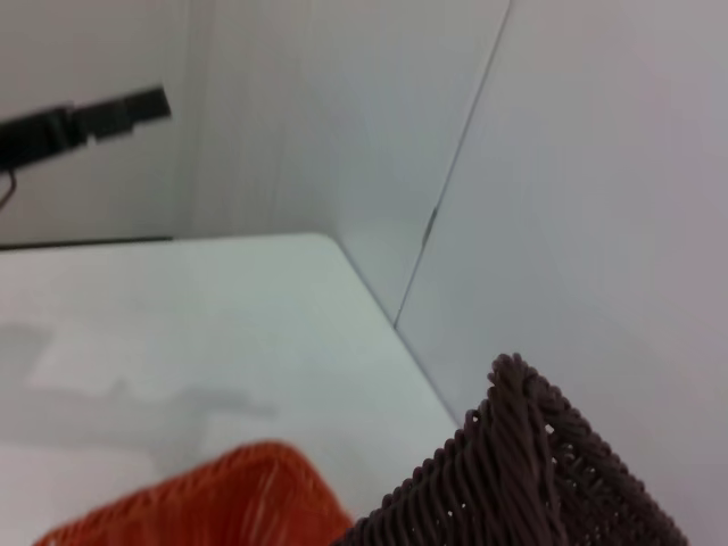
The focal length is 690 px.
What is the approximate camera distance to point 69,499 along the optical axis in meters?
0.53

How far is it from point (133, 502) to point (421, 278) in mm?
405

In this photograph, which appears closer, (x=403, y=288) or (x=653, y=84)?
(x=653, y=84)

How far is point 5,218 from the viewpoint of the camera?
1.58 m

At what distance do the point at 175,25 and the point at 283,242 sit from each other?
754 mm

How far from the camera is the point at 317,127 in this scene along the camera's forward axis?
3.117 feet

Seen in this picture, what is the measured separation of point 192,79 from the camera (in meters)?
1.46

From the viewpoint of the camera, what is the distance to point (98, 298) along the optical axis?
2.316 feet

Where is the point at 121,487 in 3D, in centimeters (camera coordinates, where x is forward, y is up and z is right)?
(54.8, -16.8, -19.8)

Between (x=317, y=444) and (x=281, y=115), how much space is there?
0.59 metres

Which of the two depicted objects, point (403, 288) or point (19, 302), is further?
point (403, 288)

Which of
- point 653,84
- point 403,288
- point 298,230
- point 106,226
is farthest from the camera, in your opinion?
point 106,226

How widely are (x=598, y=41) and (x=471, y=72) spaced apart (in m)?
0.15

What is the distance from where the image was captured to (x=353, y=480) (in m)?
0.61

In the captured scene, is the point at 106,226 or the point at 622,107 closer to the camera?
the point at 622,107

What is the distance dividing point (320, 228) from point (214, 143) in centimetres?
51.3

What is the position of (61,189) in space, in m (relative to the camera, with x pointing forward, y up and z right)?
(1.588, 0.195, -0.708)

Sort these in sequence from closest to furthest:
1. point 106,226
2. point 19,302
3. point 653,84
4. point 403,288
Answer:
point 653,84 → point 19,302 → point 403,288 → point 106,226

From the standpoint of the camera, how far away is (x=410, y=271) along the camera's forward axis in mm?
775

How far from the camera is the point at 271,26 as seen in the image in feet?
3.49

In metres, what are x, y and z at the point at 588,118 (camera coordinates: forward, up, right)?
(0.530, 0.119, 0.166)

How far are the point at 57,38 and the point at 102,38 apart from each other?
0.08m

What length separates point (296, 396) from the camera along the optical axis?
2.202 ft
